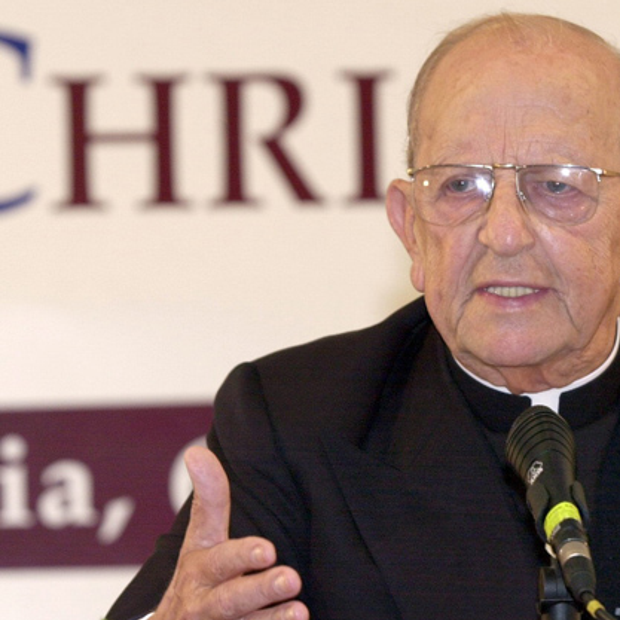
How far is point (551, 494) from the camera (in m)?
4.707
